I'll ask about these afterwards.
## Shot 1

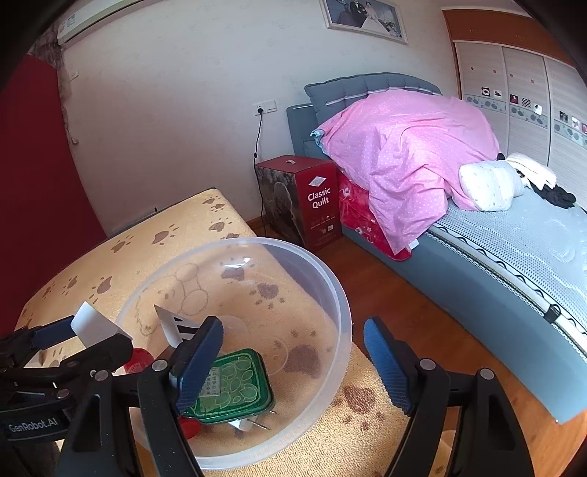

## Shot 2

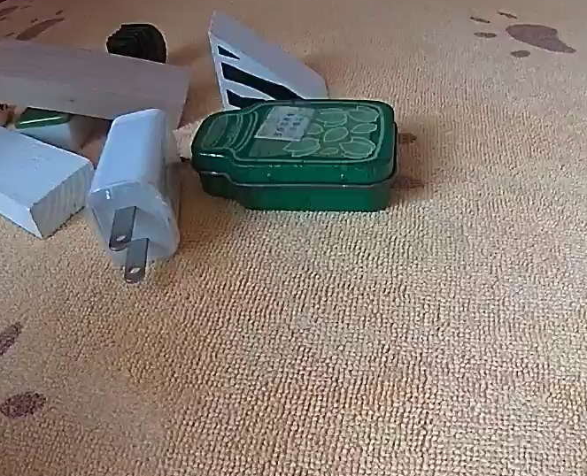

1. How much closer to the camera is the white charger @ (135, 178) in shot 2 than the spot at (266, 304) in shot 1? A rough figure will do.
69 mm.
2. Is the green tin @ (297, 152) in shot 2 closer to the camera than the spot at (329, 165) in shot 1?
Yep.
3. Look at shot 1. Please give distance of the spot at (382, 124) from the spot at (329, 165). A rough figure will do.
404 mm.
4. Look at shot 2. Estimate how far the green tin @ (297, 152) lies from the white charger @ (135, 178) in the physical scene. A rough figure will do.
50 mm.
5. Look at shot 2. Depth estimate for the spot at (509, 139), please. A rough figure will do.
198 mm.
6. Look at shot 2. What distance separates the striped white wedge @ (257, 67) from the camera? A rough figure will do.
203 mm.
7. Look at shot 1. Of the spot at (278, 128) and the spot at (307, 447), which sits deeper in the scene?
The spot at (278, 128).
